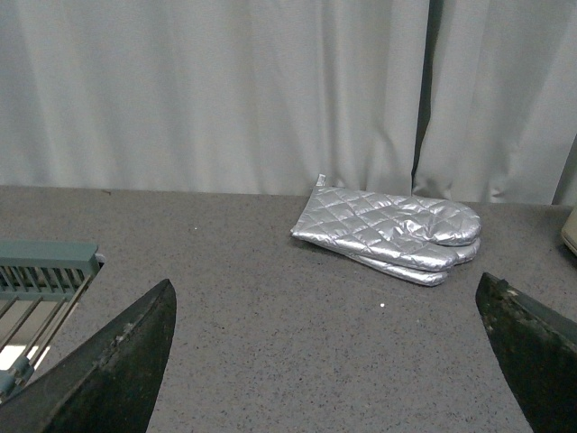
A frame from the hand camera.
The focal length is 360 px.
> Find the distance between the spot at pixel [295, 383] and the camera.
A) 352 millimeters B) 133 millimeters C) 216 millimeters
A
> Camera distance of the spot at pixel [452, 307]?
A) 137 millimeters B) 798 millimeters C) 444 millimeters D) 247 millimeters
C
> So which is further, the spot at pixel [143, 85] or the spot at pixel [292, 299]?
A) the spot at pixel [292, 299] B) the spot at pixel [143, 85]
B
> What's the camera depth reading for the spot at pixel [543, 204]?
A) 947 millimeters B) 319 millimeters C) 659 millimeters D) 458 millimeters
C
> For this image, determine the depth of the spot at pixel [466, 182].
A) 646 millimeters B) 347 millimeters C) 1201 millimeters D) 187 millimeters
A
